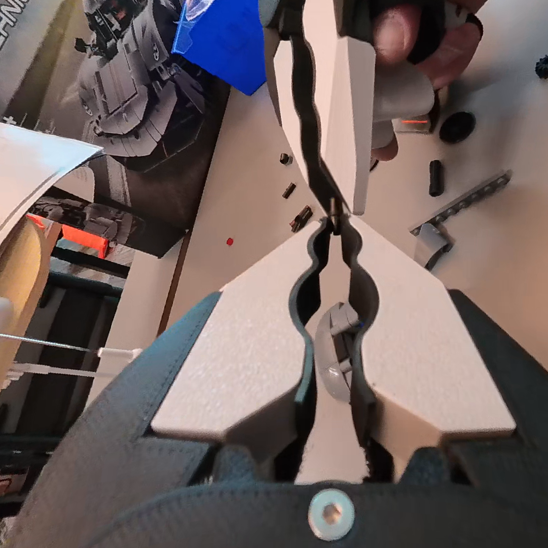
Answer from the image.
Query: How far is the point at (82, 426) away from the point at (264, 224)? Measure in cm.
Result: 31.0 centimeters
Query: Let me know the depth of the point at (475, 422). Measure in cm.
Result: 6.0 centimeters
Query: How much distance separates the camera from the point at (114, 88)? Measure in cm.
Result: 45.7 centimeters
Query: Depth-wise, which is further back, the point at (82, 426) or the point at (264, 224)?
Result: The point at (264, 224)
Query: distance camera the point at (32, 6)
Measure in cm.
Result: 41.3 centimeters
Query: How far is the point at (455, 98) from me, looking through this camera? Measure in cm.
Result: 23.6 centimeters
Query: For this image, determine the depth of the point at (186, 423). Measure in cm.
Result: 6.9 centimeters
